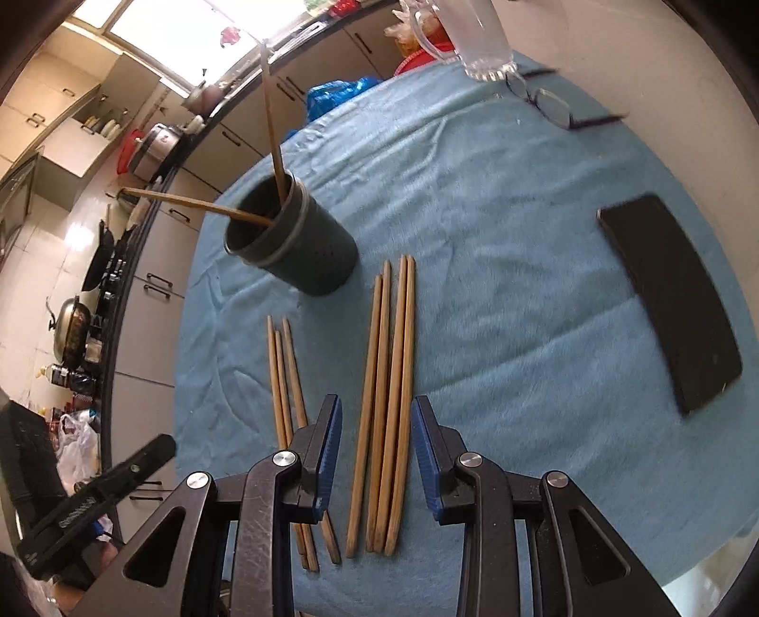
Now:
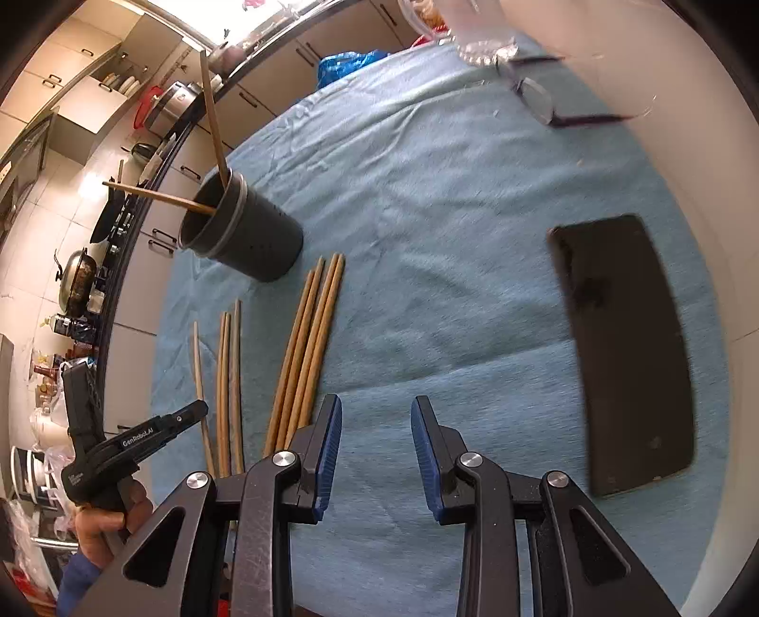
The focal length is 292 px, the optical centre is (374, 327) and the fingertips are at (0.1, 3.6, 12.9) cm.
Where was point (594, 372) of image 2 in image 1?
[659, 315]
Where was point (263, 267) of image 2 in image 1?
[322, 276]
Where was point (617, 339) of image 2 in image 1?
[668, 287]
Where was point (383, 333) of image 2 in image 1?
[476, 320]
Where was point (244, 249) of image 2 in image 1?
[308, 255]
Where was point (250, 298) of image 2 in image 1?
[301, 314]
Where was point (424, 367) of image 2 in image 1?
[525, 343]
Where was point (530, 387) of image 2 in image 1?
[617, 339]
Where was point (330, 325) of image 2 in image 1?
[415, 323]
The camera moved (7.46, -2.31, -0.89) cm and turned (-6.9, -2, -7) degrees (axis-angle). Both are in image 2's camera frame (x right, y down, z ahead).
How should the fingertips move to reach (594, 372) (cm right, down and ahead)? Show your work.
Same point in image 1: (659, 315)
Lens distortion: too large to triangulate
Estimated depth ≈ 12.1 cm
Right of the camera ≈ 11.7 cm
Down from the camera ≈ 2.4 cm
Offset = (right, down, depth) − fingertips = (11.7, 2.4, 12.1) − (0.1, 3.6, 12.9) = (11.6, -1.2, -0.8) cm
Between the fingers? no
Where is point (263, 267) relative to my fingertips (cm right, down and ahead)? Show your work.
Same point in image 1: (322, 276)
Lens distortion: too large to triangulate
Estimated depth ≈ 25.3 cm
Right of the camera ≈ -10.3 cm
Down from the camera ≈ -5.6 cm
Offset = (right, down, depth) − fingertips = (-10.3, -5.6, 25.3) − (0.1, 3.6, 12.9) = (-10.4, -9.2, 12.4) cm
Between the fingers? no
